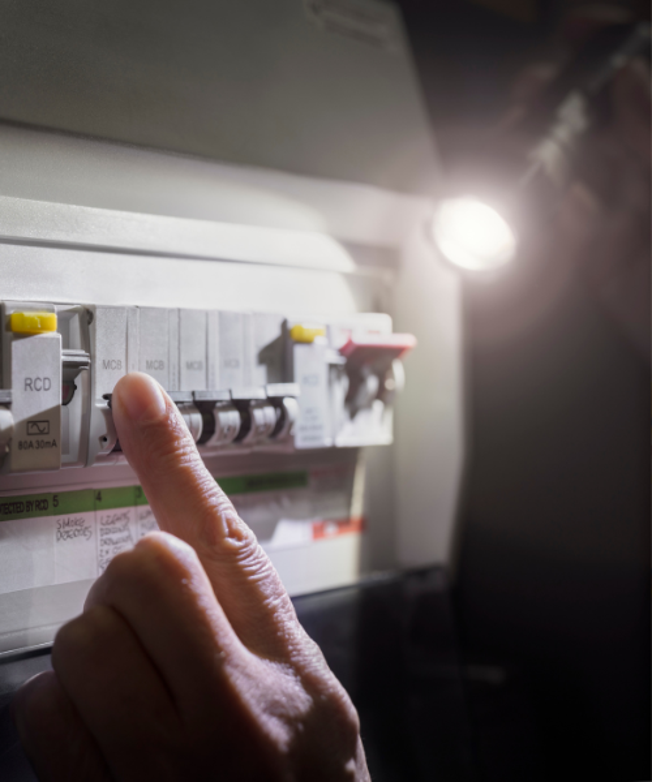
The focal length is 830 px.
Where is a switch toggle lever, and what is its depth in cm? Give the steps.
Location: (72, 372)
Edge pixels: (63, 404), (77, 351)
Span in pixels = sqrt((77 - 63)^2 + (404 - 351)^2) = 55 px
Real span ≈ 1.7 cm
Distance = focal length * real span / span in pixels = 830 * 1.7 / 55 = 25.7 cm
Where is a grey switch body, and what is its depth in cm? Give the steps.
Location: (192, 349)
Edge pixels: (192, 310), (193, 390)
Span in pixels = sqrt((193 - 192)^2 + (390 - 310)^2) = 80 px
Real span ≈ 2.8 cm
Distance = focal length * real span / span in pixels = 830 * 2.8 / 80 = 29.1 cm
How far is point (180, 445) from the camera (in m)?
0.250
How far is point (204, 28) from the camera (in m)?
0.305
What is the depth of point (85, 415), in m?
0.262
